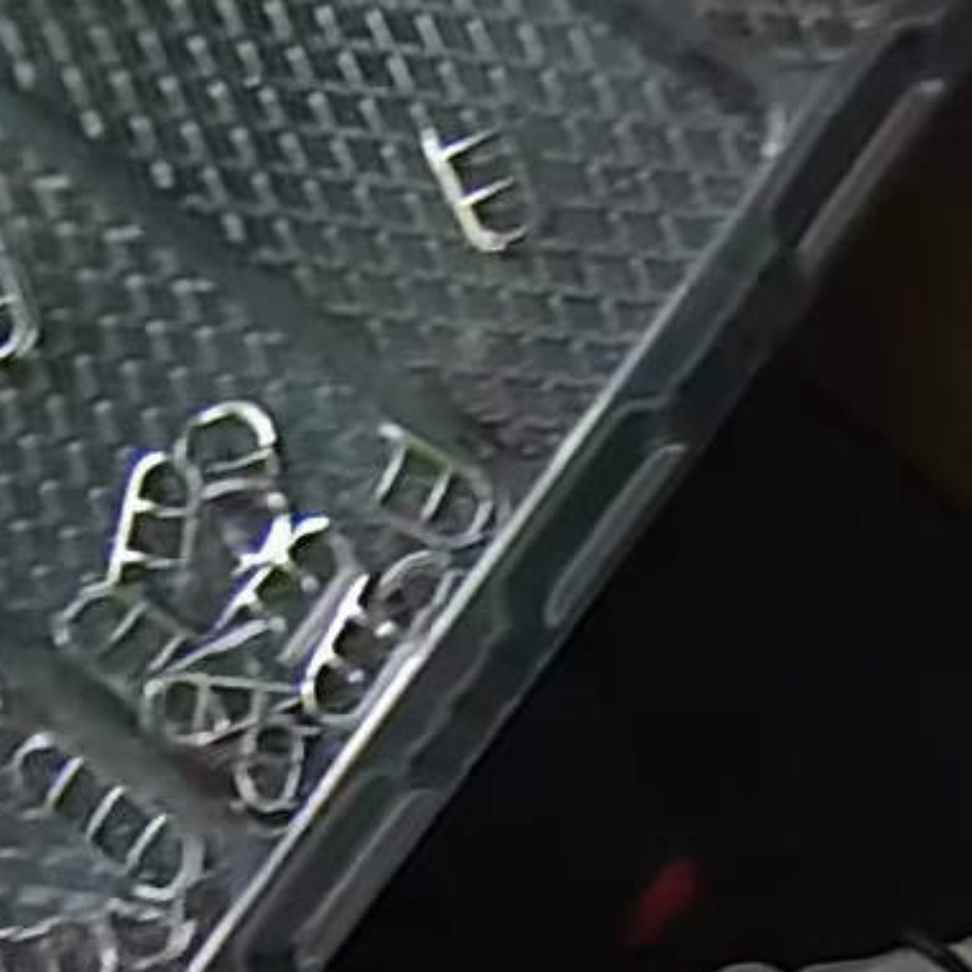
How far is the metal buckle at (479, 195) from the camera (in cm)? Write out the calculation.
Edges: (436, 128), (491, 254)
Actual size ≈ 3.3 cm
Apparent size = sqrt((491 - 436)^2 + (254 - 128)^2) = 137 px
Focal length ≈ 1500 px
Depth = focal length * actual size / apparent size = 1500 * 3.3 / 137 = 36.1 cm
